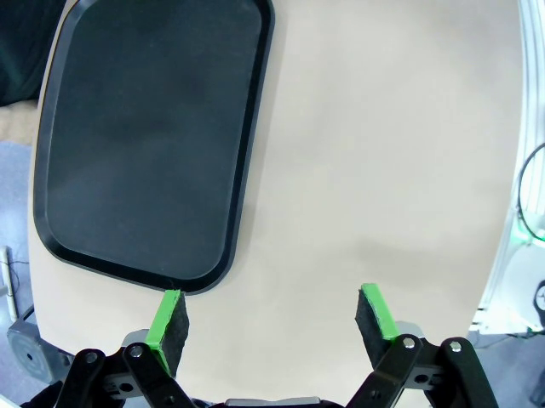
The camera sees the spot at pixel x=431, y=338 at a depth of 323 millimetres.
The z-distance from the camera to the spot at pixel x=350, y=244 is 309 millimetres.
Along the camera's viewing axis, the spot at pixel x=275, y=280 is 319 millimetres out.
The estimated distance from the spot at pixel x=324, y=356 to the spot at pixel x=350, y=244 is 140 millimetres.
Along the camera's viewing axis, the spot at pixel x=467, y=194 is 294 millimetres out.
